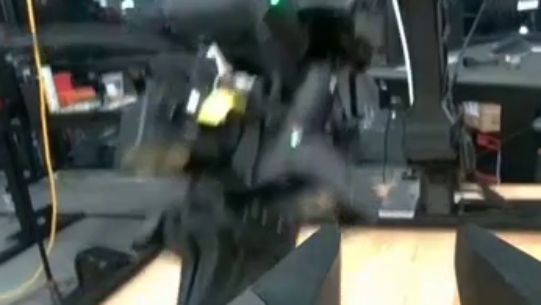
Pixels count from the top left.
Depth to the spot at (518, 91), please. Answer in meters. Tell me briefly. The scene depth at the spot at (518, 91) is 0.93 m.
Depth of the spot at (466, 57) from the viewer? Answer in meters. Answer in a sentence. The distance from the camera to the spot at (466, 57) is 1.17 m.
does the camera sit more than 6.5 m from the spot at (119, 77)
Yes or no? no
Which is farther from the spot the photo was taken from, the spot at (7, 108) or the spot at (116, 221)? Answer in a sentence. Of the spot at (7, 108) and the spot at (116, 221), the one with the larger depth is the spot at (116, 221).
